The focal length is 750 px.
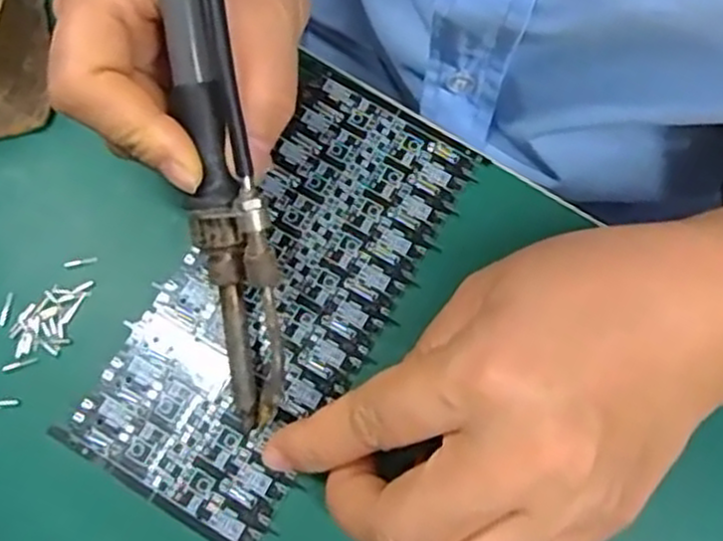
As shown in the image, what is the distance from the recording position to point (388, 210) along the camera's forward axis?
28.6cm

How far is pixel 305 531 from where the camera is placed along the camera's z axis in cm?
26.5

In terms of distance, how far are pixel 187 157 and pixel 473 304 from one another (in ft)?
0.331

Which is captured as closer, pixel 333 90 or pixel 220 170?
pixel 220 170

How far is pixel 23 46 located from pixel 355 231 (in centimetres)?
15.6

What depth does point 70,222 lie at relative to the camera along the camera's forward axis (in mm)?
290

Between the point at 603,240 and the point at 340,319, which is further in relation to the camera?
the point at 340,319

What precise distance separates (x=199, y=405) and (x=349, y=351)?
5.4 cm

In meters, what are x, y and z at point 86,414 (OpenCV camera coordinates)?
(-0.092, 0.046, 0.267)

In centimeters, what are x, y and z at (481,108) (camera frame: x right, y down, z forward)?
(5.1, -6.9, 30.7)

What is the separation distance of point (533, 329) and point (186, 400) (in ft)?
0.406

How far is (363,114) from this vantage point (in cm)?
29.3

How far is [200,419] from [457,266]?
0.105 metres

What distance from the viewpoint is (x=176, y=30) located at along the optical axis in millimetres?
227

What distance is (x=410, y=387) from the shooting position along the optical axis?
0.226 m

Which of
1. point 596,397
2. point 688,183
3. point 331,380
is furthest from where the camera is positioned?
point 688,183

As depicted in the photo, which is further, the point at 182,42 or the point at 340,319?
the point at 340,319

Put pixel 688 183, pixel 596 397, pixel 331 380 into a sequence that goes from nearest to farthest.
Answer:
pixel 596 397, pixel 331 380, pixel 688 183

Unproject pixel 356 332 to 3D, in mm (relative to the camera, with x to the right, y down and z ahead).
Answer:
(-2, 20, 276)

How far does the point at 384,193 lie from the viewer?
0.942 ft

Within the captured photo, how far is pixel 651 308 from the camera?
0.216 meters

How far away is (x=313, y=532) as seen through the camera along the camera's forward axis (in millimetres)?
265

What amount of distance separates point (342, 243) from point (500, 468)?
104 millimetres
